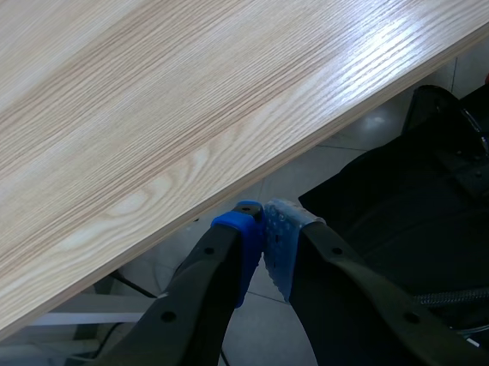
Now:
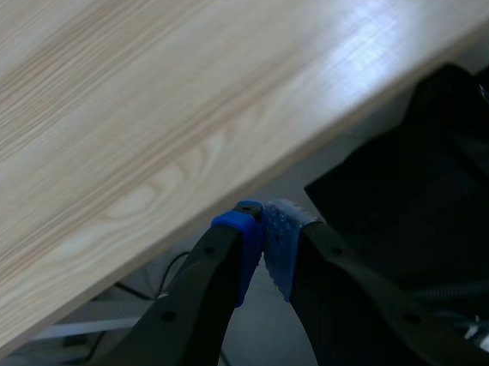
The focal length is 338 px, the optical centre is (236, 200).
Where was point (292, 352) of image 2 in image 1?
[291, 358]
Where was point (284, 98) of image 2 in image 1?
[260, 119]
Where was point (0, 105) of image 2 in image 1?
[26, 114]
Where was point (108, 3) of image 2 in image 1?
[121, 29]
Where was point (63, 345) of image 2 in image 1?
[74, 337]
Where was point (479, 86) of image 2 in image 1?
[465, 110]
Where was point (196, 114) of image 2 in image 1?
[187, 130]
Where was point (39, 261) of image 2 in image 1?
[50, 250]
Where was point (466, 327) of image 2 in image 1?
hidden
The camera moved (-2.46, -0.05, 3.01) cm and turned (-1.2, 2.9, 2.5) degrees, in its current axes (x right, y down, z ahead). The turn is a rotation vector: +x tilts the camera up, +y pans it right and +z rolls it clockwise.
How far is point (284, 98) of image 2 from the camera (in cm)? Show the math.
Match in image 1: (260, 119)
Lens distortion: small
With the camera's turn undone = (260, 119) rotated by (1.2, -2.9, -2.5) degrees = (239, 111)
Disparity in x = 239 − 284 = -45 px
Pixels from centre = 239 − 236 = 3 px
Depth = (focal length × move right − pixels from centre × move ahead) / disparity = (338 × (-2.46) − 3 × 3.01) / (-45) = (-831.48 − 9.03) / (-45) = -840.51 / (-45) = 18.7 cm
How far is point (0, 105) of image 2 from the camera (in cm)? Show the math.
Match in image 1: (26, 114)
Lens distortion: small
With the camera's turn undone = (26, 114) rotated by (1.2, -2.9, -2.5) degrees = (-4, 113)
Disparity in y = 113 − 105 = 8 px, too small to triangulate
Depth by eye ≈ 26.9 cm
